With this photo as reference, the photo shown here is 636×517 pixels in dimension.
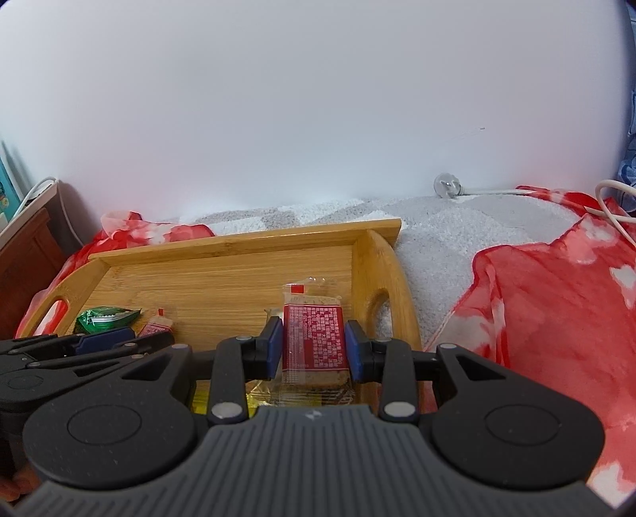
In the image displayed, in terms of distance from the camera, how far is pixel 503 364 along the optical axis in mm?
134

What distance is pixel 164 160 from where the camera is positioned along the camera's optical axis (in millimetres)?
382

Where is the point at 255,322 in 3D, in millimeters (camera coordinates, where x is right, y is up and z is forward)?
(-42, -50, 207)

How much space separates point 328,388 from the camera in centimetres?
12.4

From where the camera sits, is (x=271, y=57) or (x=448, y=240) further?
(x=271, y=57)

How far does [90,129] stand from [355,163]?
425 millimetres

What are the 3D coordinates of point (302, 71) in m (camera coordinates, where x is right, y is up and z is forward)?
(-0.014, 0.206, 0.292)

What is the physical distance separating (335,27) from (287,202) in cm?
23.9

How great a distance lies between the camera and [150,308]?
0.238 meters

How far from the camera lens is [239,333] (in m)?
0.201

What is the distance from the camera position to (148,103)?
32.4cm

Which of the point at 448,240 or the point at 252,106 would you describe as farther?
the point at 252,106

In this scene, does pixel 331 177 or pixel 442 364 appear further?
pixel 331 177

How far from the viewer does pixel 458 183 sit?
336mm

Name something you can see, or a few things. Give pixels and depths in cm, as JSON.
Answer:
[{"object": "yellow wrapper", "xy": [262, 394], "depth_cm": 12.8}]

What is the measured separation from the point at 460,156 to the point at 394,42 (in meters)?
0.163

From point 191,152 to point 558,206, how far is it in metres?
0.494

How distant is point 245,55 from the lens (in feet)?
0.927
